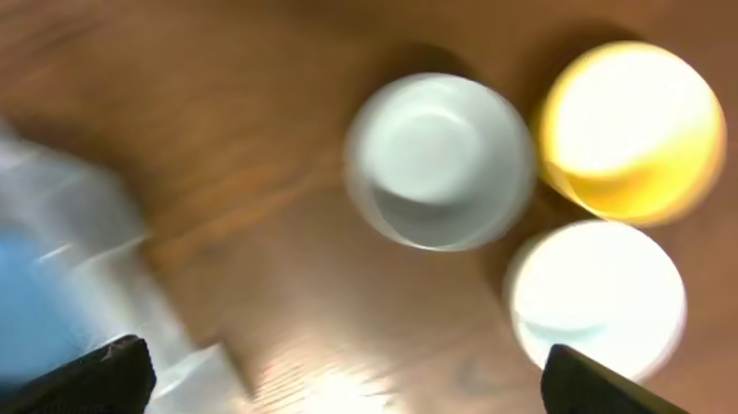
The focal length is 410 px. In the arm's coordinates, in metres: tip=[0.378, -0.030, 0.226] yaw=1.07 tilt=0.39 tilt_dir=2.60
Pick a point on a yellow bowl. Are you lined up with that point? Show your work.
Yellow bowl: pixel (629, 126)
Where the gripper would land: (337, 258)
Gap right in the image ≈ 0.231 m
Gap up in the image ≈ 0.108 m
Image right, in the arm's axes = (cos(yaw), sin(yaw)) = (cos(1.07), sin(1.07)) = (0.480, 0.877)
Image up, in the arm's axes = (-sin(yaw), cos(yaw)) = (-0.877, 0.480)
Move = gap right × image right + gap up × image up = 0.231 × (0.480, 0.877) + 0.108 × (-0.877, 0.480) = (0.016, 0.254) m
Goal = tip + move = (0.378, -0.030) + (0.016, 0.254) = (0.394, 0.224) m
Length of the move = √(0.016² + 0.254²) = 0.255 m
Lined up (within 0.02 m)? 0.255 ≥ 0.02, so no
